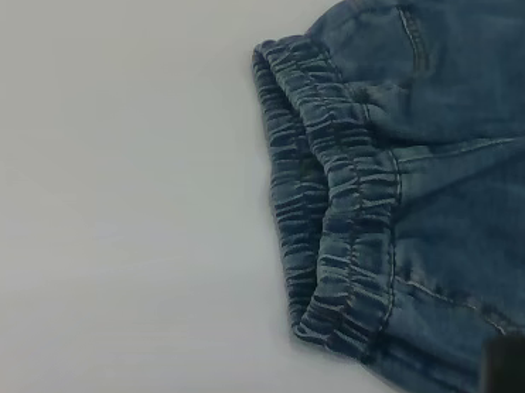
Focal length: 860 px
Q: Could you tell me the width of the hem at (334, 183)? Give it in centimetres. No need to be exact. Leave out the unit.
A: 8
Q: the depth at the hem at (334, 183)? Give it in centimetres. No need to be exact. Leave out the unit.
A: 52
